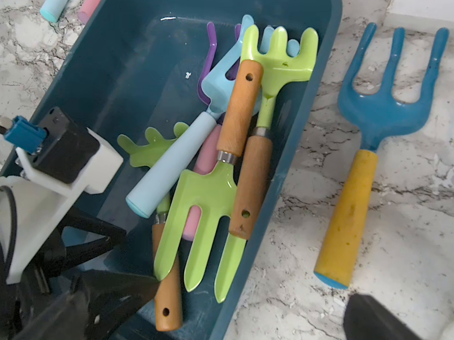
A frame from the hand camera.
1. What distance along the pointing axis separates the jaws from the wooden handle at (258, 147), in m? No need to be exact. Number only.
0.15
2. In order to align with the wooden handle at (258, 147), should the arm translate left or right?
right
